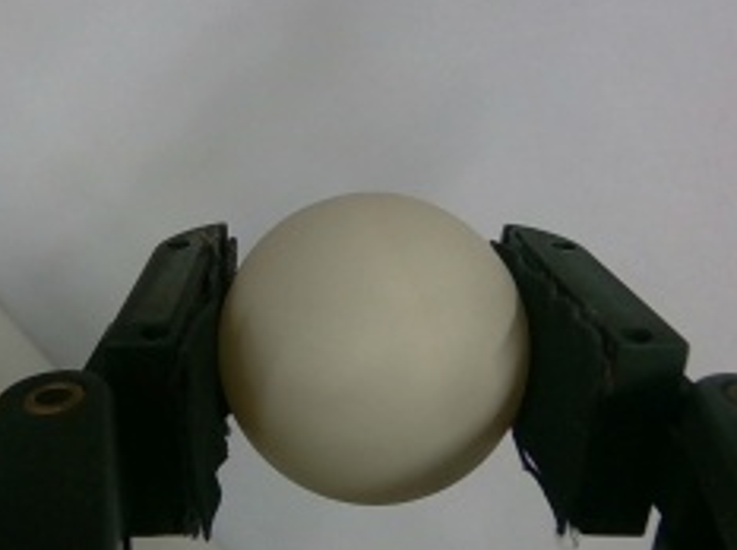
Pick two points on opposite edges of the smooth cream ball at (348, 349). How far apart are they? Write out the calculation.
True size ≈ 3.9 cm
Edges: (222, 349), (526, 349)
Apparent size = 526 - 222 = 304 px
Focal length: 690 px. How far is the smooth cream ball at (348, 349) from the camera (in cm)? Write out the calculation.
Depth = focal length · true size / apparent size = 690 · 3.9 / 304 = 8.9 cm
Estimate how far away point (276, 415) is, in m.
0.084
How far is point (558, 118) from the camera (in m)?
0.263
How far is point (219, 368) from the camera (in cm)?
9.2
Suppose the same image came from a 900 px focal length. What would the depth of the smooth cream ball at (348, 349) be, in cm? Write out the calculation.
Depth = focal length · true size / apparent size = 900 · 3.9 / 304 = 11.5 cm
